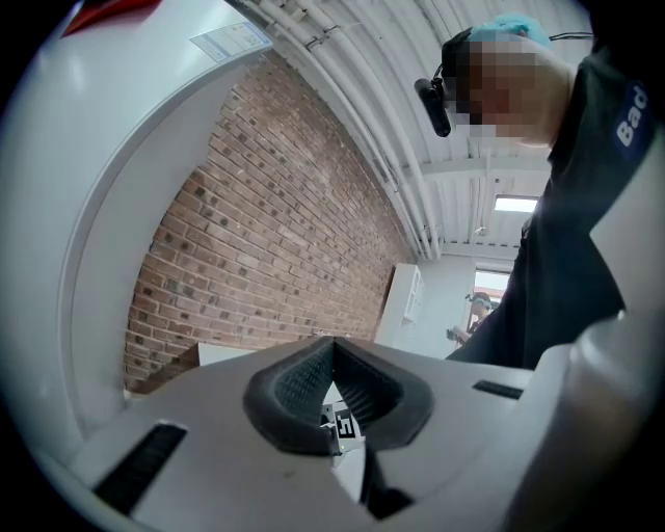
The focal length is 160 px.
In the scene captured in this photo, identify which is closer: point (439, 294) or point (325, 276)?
point (325, 276)

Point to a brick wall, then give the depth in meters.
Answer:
(271, 219), 0.815 meters

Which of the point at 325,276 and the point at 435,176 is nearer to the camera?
the point at 325,276

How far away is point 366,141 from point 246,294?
5.537 ft

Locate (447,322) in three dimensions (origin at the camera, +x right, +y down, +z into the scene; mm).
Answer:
(2355, 1208, 2724)

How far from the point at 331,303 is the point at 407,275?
1.37 meters

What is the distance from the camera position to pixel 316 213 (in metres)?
1.05

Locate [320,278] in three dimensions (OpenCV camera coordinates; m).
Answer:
(-0.095, 0.108, 1.147)

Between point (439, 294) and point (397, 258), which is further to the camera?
point (439, 294)

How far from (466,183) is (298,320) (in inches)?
113.50

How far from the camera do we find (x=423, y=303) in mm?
3078

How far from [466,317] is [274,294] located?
3.66 meters

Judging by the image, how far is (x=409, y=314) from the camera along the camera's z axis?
7.043 ft

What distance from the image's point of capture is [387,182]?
178.0cm

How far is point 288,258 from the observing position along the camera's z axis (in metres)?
0.92

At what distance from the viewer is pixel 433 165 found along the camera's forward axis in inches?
62.92

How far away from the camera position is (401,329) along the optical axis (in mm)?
2037

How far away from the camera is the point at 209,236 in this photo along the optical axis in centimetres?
59.6
